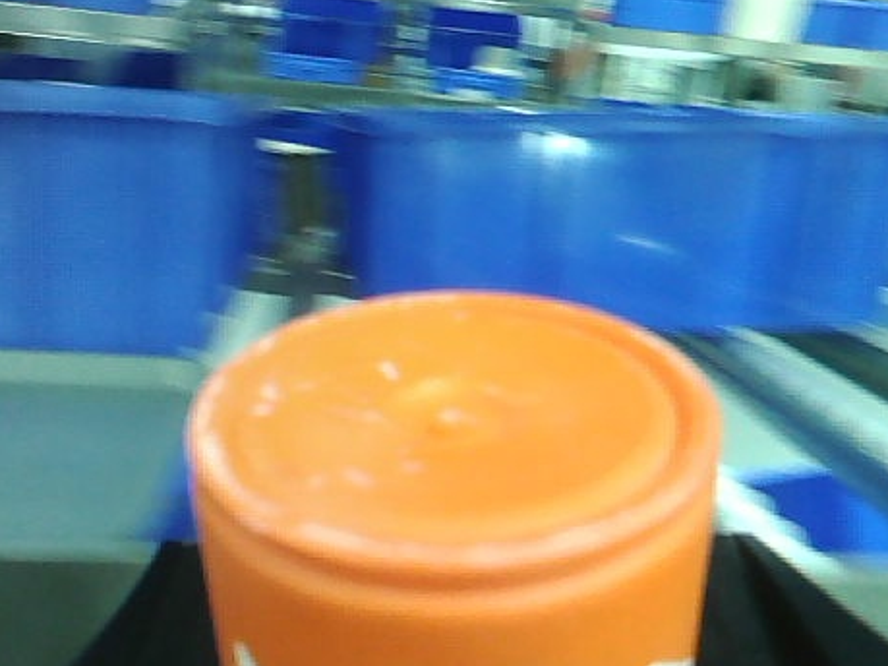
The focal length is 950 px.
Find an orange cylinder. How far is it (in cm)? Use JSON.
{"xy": [455, 486], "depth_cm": 7.6}
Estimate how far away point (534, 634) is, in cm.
7.1
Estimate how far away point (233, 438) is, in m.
0.082
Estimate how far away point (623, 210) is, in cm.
70.8
